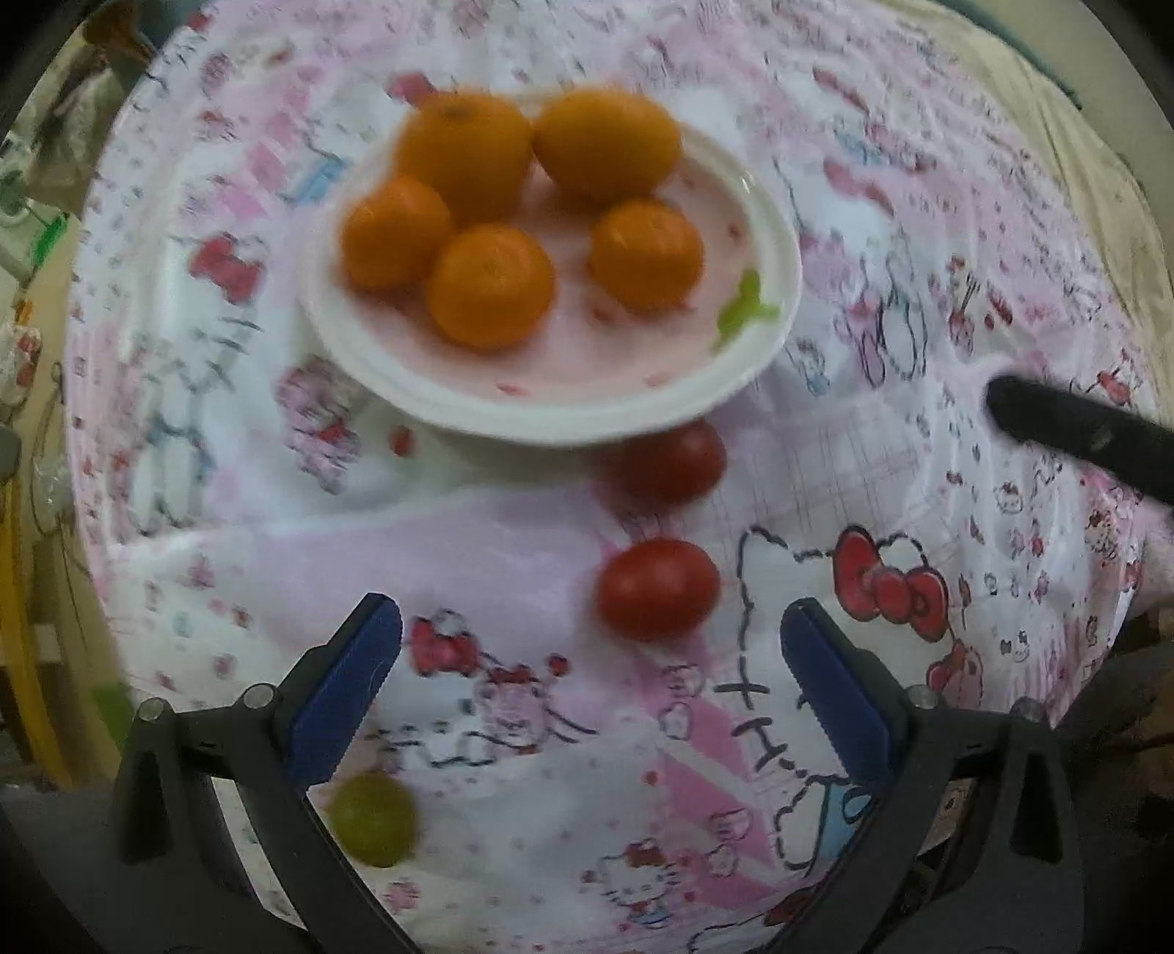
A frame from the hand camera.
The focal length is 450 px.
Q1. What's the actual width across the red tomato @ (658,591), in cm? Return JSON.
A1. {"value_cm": 3.8}

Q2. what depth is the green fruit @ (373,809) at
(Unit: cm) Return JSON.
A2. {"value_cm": 9.3}

